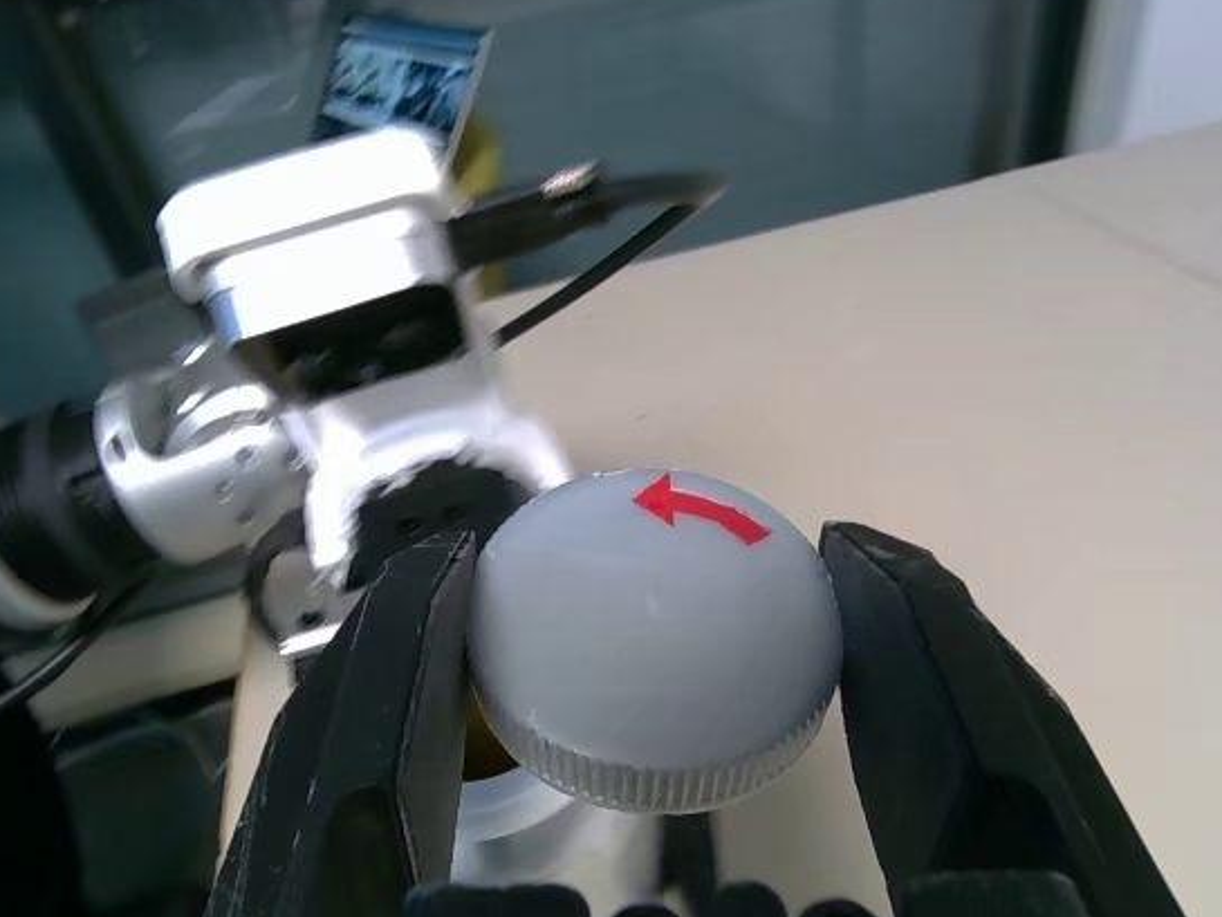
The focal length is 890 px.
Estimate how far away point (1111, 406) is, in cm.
45.1
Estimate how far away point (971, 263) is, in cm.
60.6
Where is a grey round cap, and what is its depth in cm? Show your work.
Pixel: (655, 637)
Edge pixels: (471, 641), (839, 641)
Span in the image = 839 − 471 = 368 px
Actual span ≈ 4.7 cm
Distance from the camera = focal length × actual span ÷ span in the image = 890 × 4.7 ÷ 368 = 11.4 cm
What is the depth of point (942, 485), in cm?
42.4
